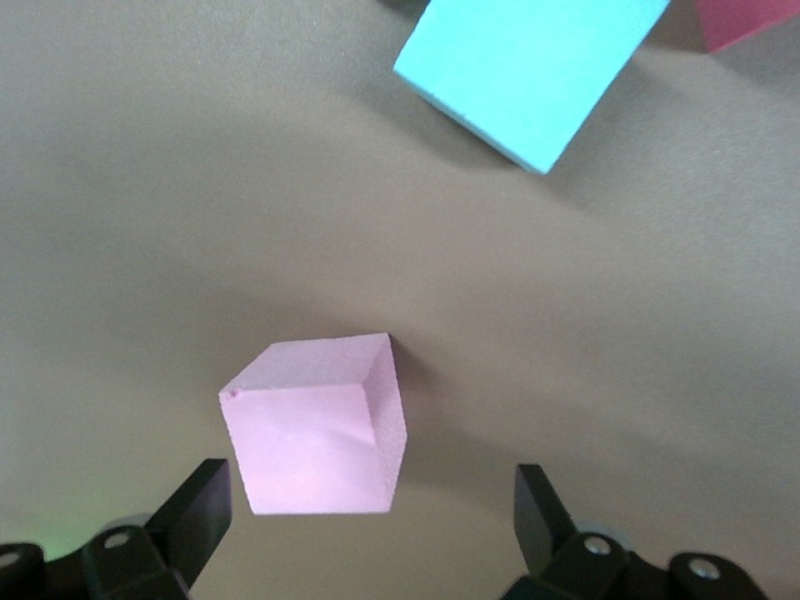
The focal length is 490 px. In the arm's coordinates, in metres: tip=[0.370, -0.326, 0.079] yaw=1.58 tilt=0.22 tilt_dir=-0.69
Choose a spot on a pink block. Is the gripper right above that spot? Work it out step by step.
Pink block: pixel (320, 425)
Spot straight below the gripper: (407, 383)
Offset right in the picture ≈ -0.028 m
Offset up in the picture ≈ 0.005 m (measured in the arm's xy plane; from this camera angle, the point appears below the landing spot)
Picture right, in the arm's axes = (cos(yaw), sin(yaw)) = (cos(1.58), sin(1.58)) = (-0.009, 1.000)
Picture up, in the arm's axes = (-sin(yaw), cos(yaw)) = (-1.000, -0.009)
Move = offset right · picture right + offset up · picture up = -0.028 · (-0.009, 1.000) + 0.005 · (-1.000, -0.009) = (-0.005, -0.028) m
Goal = tip + move = (0.370, -0.326) + (-0.005, -0.028) = (0.365, -0.354) m
Length of the move = √((-0.005)² + (-0.028)²) = 0.028 m
Lined up (within 0.02 m)? 0.028 ≥ 0.02, so no
